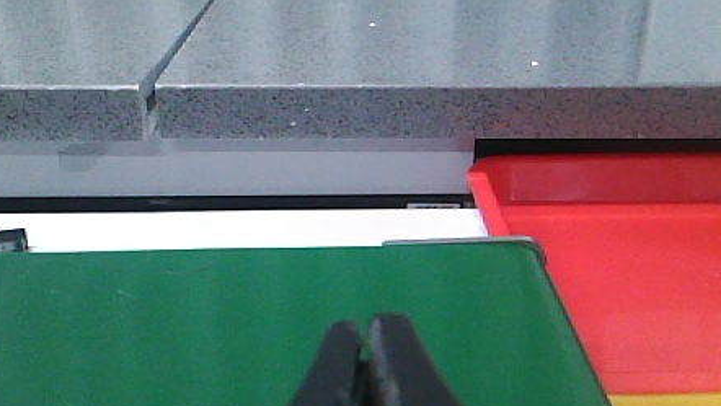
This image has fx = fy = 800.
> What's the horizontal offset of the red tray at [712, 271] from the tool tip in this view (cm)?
right: 20.6 cm
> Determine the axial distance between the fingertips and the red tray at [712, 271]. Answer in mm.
340 mm
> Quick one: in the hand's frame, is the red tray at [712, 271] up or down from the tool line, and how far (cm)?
down: 16.4 cm
